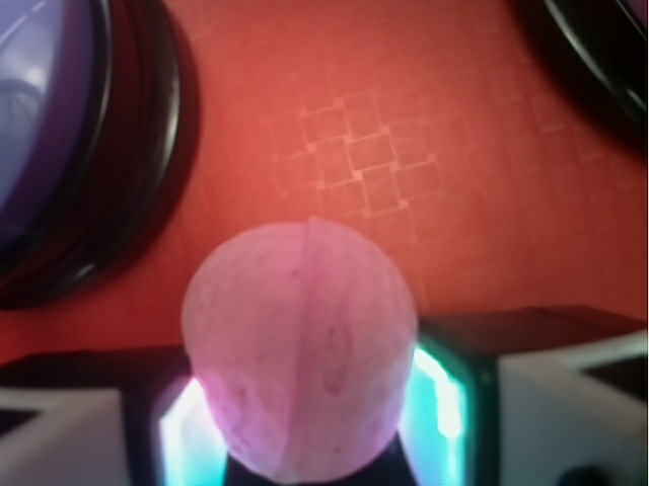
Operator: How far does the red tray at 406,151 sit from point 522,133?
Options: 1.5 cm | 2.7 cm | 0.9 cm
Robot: 2.7 cm
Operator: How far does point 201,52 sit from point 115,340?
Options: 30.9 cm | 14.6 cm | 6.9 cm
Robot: 6.9 cm
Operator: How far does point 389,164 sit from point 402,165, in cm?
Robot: 0.3 cm
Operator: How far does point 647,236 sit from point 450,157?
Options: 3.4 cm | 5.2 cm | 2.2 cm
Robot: 5.2 cm
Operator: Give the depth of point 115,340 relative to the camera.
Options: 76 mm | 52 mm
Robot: 76 mm
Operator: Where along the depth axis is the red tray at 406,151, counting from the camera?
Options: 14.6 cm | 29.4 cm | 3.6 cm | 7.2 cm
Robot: 7.2 cm
